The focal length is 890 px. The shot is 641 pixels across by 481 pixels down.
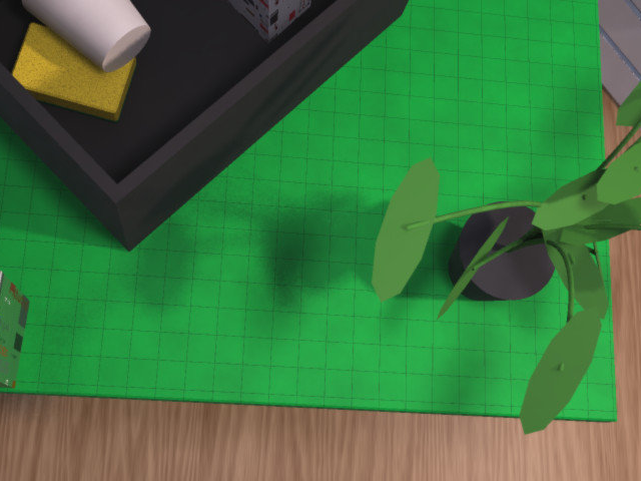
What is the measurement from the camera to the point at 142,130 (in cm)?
90.9

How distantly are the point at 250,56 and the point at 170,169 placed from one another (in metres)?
0.236

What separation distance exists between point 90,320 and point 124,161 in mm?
164

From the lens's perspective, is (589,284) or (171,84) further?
(171,84)

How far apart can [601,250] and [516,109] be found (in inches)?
7.05

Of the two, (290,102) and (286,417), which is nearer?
(290,102)

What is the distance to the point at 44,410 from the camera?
1.714 metres

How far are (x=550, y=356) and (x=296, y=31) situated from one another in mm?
499

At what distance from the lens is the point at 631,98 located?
701 millimetres

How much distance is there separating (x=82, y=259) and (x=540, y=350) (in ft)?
1.554

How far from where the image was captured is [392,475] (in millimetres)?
1781

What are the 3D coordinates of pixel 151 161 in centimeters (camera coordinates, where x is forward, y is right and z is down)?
(72.9, -13.9, -6.5)

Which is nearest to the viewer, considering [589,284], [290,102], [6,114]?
[589,284]

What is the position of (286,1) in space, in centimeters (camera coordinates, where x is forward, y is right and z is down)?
(88.9, -3.4, -24.0)

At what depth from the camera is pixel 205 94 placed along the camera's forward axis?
3.046 feet

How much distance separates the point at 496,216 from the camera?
0.851m

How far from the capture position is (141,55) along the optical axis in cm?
92.9

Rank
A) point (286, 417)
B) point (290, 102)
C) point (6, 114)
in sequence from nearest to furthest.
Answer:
point (6, 114) → point (290, 102) → point (286, 417)

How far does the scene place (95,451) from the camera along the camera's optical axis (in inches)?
67.30

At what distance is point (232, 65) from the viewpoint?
0.941 metres

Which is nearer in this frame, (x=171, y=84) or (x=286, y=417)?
(x=171, y=84)

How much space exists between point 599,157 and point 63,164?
57.2cm

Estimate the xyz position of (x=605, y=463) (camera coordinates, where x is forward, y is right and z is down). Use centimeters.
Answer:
(185.0, 59.5, 46.5)
